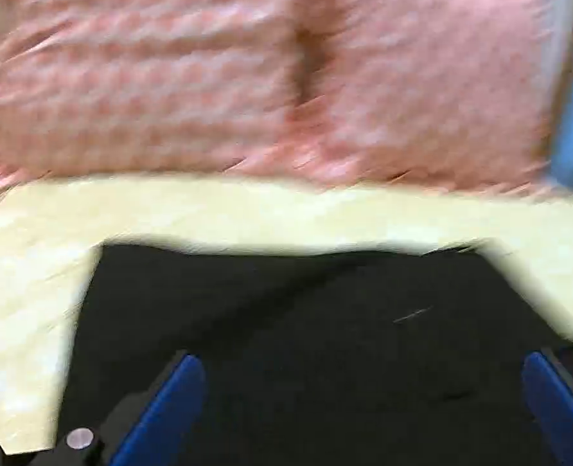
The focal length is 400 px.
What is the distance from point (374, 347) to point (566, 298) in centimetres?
23.8

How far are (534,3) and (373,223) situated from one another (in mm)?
533

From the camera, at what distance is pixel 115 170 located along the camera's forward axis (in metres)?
0.459

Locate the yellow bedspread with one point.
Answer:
(13,315)

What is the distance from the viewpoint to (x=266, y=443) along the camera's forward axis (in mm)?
185

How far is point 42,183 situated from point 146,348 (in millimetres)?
326

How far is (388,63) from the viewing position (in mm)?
489

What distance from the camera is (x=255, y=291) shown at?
28.2cm

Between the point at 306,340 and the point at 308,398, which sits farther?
the point at 306,340

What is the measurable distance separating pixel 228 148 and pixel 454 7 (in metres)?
0.381

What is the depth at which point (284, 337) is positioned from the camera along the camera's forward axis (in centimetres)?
25.3

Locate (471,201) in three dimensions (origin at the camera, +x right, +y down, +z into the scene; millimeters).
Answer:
(261, -47, 516)

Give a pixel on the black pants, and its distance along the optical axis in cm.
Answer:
[341,379], 22.5 cm

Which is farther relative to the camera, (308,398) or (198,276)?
(198,276)

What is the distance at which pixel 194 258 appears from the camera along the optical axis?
0.303 metres

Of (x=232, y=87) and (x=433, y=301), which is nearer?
(x=433, y=301)

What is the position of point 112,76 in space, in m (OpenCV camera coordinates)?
(-0.218, -0.187, 0.420)

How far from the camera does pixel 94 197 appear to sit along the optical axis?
0.408 metres

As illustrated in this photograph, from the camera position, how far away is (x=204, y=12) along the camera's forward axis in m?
0.432
